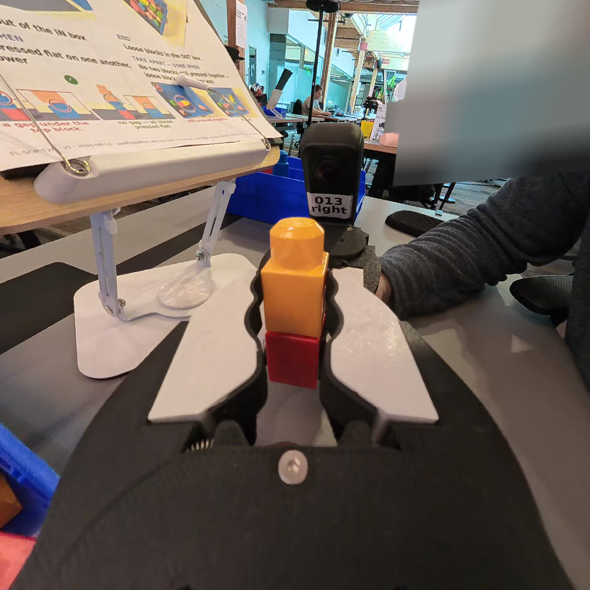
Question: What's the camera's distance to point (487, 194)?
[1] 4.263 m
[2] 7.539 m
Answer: [1] 4.263 m

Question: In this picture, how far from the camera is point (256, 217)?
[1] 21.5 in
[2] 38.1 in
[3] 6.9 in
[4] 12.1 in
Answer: [1] 21.5 in

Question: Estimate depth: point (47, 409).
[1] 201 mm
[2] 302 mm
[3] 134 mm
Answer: [1] 201 mm

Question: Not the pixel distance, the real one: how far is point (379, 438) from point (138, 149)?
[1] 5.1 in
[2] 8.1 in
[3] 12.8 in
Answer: [2] 8.1 in

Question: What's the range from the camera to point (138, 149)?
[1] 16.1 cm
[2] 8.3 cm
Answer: [1] 16.1 cm

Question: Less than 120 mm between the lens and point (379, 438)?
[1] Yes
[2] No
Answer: [1] Yes

